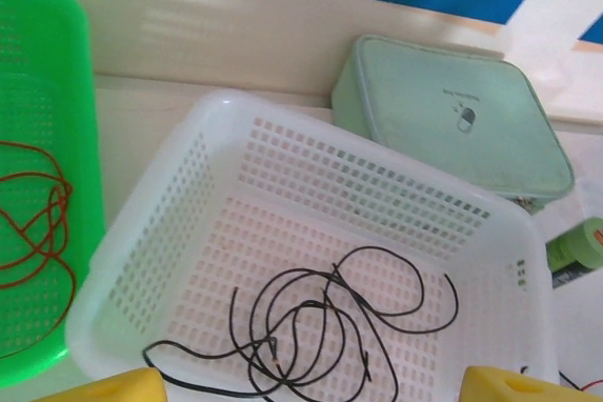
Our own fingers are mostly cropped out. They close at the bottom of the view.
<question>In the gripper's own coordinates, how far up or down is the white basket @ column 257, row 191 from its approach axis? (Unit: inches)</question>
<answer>3.0 in down.</answer>
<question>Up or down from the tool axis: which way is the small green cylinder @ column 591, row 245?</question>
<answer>Down.</answer>
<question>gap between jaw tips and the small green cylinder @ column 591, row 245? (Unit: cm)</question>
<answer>42.2 cm.</answer>
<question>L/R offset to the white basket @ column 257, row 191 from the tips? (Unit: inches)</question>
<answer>2.2 in left.</answer>
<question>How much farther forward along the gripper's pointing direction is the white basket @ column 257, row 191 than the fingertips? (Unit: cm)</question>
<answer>34.4 cm.</answer>
